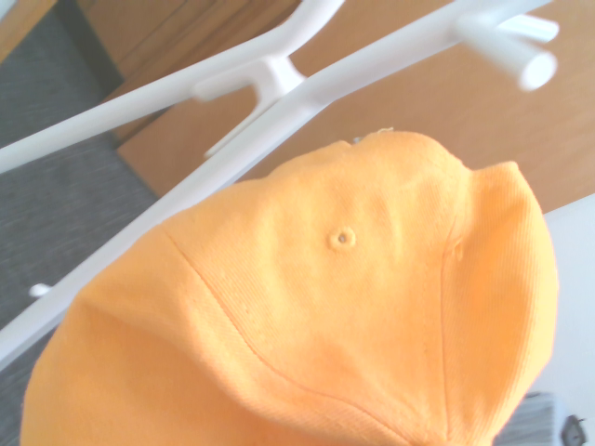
The surface at column 37, row 118 is at a depth of 1.56 m.
From the look of it, the surface at column 449, row 69 is 1.45 m from the camera.
The distance between the camera and the surface at column 8, row 253 comes out to 1.39 m.
